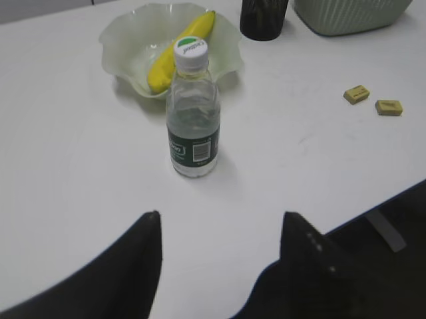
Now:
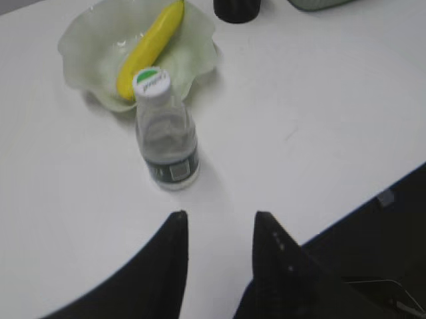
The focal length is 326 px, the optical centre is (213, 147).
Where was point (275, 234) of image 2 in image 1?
on the gripper
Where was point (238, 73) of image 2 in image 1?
[259, 81]
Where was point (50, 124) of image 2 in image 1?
[81, 107]
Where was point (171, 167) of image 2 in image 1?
[194, 145]
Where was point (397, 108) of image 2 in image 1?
[407, 124]
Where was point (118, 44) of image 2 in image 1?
[150, 46]
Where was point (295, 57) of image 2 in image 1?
[313, 72]
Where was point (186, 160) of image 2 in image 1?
[209, 140]
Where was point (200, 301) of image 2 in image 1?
[209, 277]
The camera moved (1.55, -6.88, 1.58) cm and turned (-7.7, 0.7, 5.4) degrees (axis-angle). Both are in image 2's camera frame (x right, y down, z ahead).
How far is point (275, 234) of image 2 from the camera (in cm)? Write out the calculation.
Same point in image 1: it moves with the camera, so can't triangulate
Estimated depth ≈ 9.8 cm
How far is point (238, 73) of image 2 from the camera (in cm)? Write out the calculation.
Same point in image 1: (259, 81)
Lens distortion: small
Without the rotation = (259, 81) rotated by (7.7, -0.7, -5.4) degrees = (248, 30)
Parallax in y = 30 − 73 = -43 px
Pixels from centre = 30 − 147 = -117 px
Depth = (focal length × move down − pixels from centre × move ahead) ÷ parallax = (326 × (-6.88) − (-117) × 1.58) ÷ (-43) = (-2242.88 − (-184.86)) ÷ (-43) = -2058.02 ÷ (-43) = 47.9 cm
